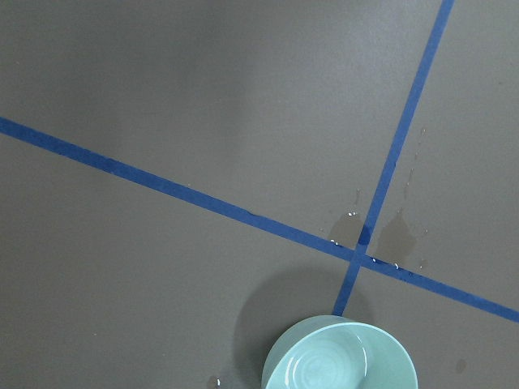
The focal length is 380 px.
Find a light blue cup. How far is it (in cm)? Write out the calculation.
Pixel: (325, 352)
Edge pixels: (269, 352), (406, 352)
Apparent size = 406 - 269 = 137 px
Real size ≈ 10.0 cm
Distance from the camera = focal length × real size / apparent size = 380 × 10.0 / 137 = 27.7 cm
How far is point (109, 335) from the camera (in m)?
0.274
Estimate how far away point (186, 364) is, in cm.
28.7
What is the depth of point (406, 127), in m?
0.311
